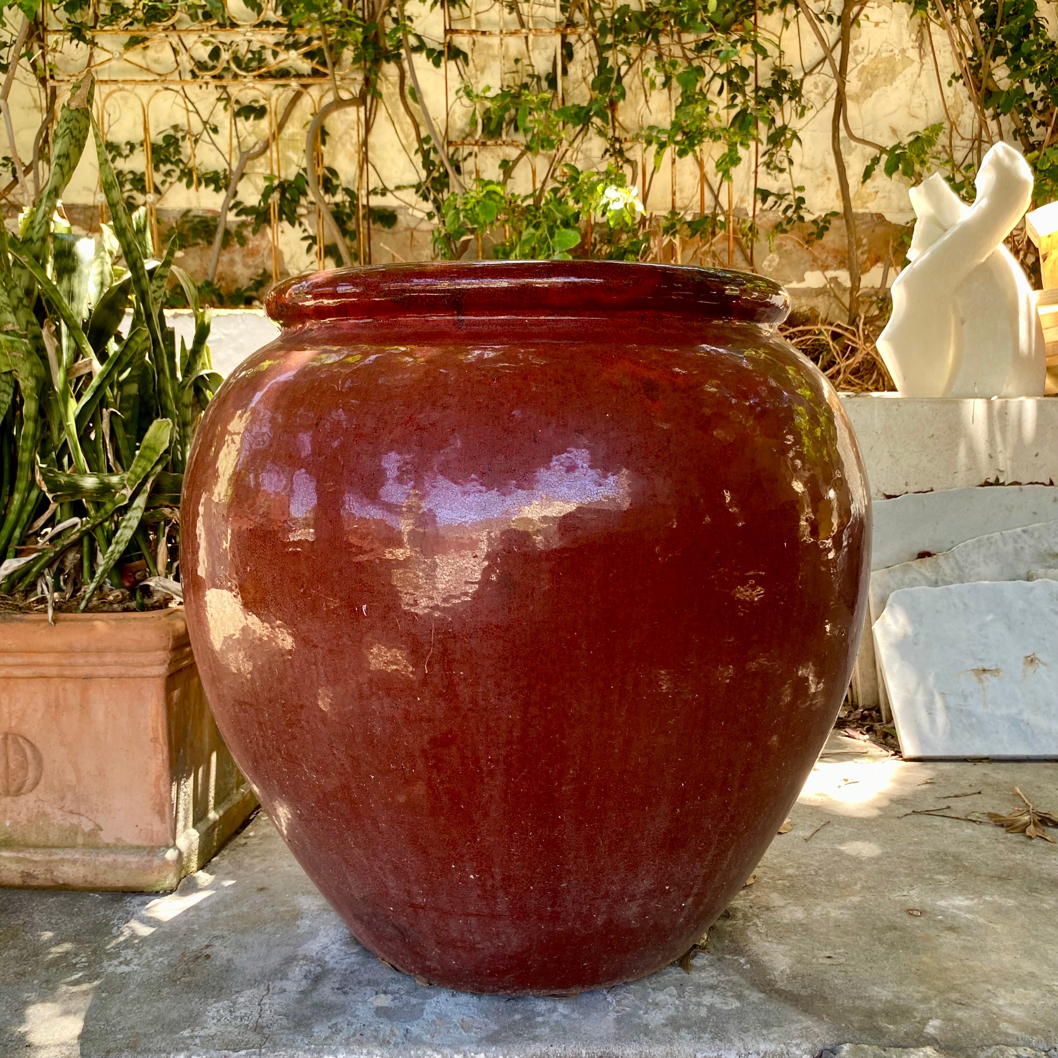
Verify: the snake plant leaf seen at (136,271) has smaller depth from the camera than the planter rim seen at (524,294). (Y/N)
N.
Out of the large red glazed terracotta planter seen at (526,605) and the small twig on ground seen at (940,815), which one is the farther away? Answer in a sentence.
Of the large red glazed terracotta planter seen at (526,605) and the small twig on ground seen at (940,815), the more remote from the camera is the small twig on ground.
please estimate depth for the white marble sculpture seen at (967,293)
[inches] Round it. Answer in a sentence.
The distance between the lens and the white marble sculpture seen at (967,293) is 123 in.
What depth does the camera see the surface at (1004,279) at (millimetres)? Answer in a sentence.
From the lens, the surface at (1004,279) is about 3122 mm away.
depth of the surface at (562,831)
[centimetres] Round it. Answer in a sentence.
The distance between the lens and the surface at (562,831) is 182 cm.
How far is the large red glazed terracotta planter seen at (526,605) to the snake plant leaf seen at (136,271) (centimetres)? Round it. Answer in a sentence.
The large red glazed terracotta planter seen at (526,605) and the snake plant leaf seen at (136,271) sit about 87 cm from each other.
